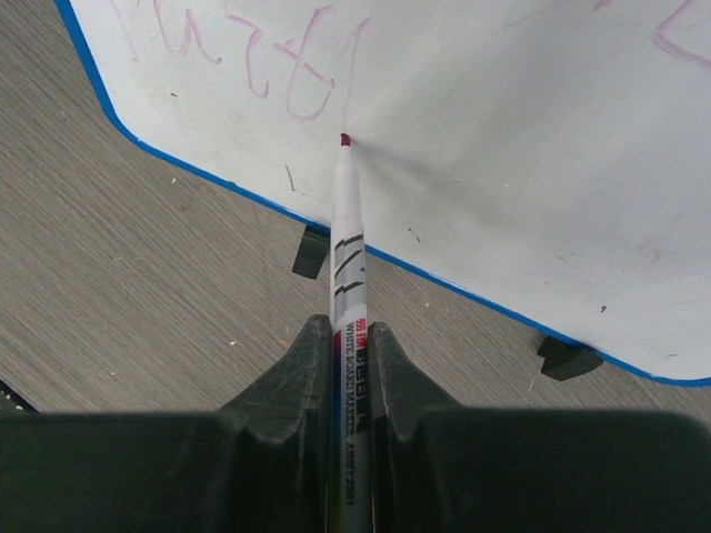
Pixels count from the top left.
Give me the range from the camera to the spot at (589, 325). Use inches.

approx. 8.5 inches

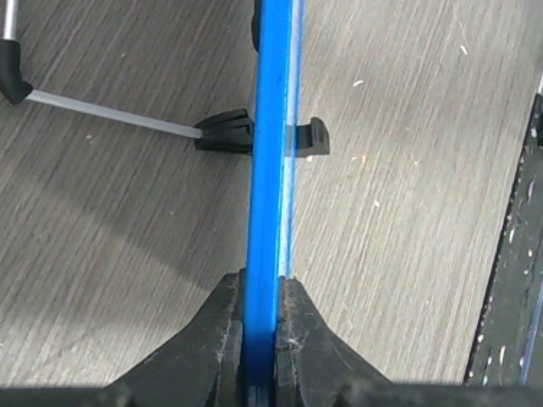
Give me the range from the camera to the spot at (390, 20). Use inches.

approx. 16.6 inches

